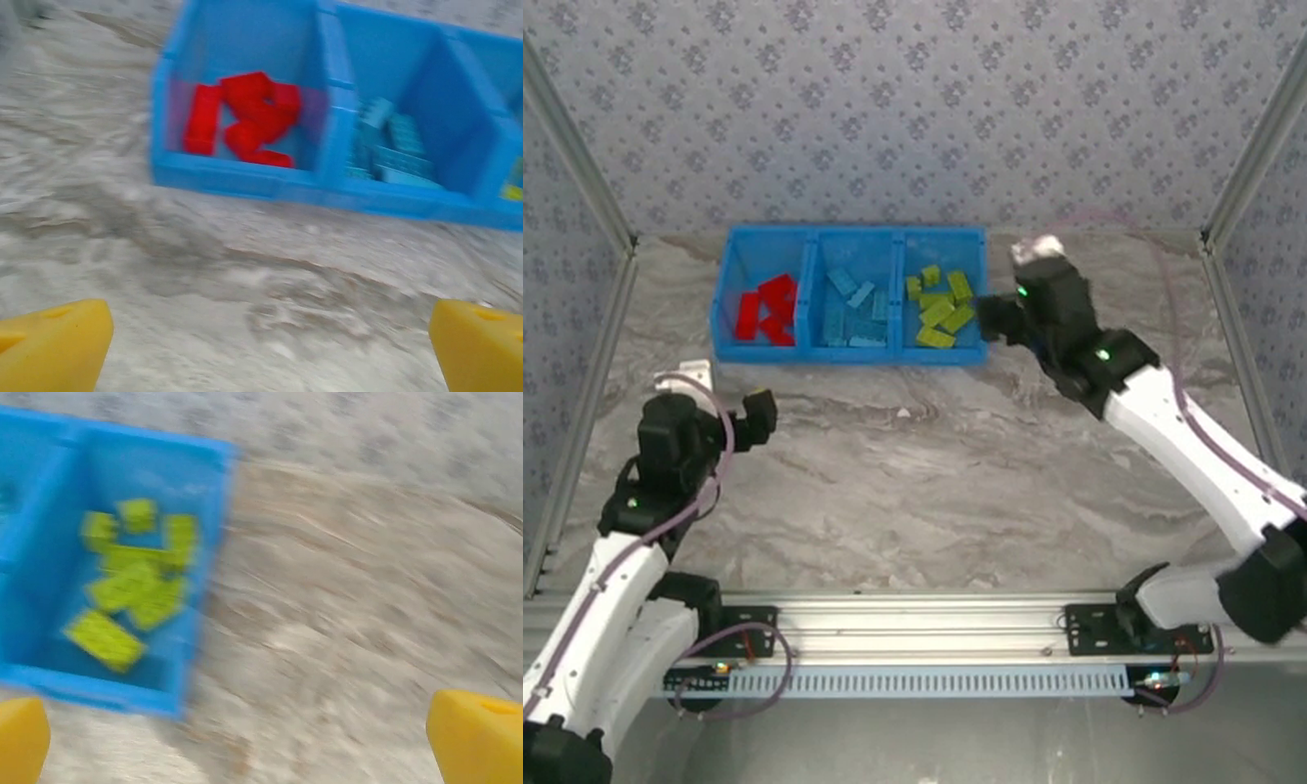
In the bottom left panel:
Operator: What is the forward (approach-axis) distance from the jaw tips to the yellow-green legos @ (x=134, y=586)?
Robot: About 10.9 in.
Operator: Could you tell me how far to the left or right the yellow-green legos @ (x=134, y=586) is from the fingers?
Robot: Left 3.8 in.
